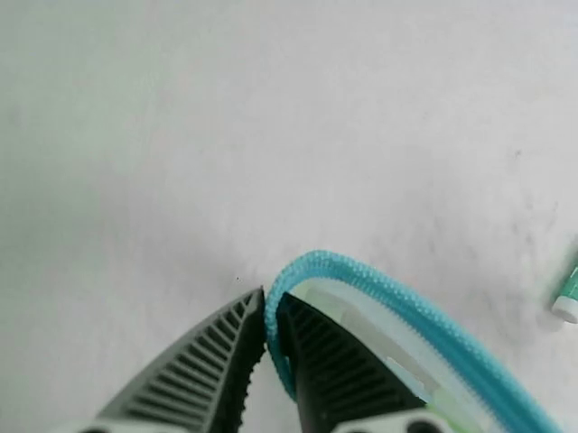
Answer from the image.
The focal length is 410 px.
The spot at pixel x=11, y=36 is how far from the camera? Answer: 13.1 in
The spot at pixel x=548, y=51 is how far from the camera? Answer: 13.7 in
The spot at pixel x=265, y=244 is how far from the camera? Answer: 12.2 in
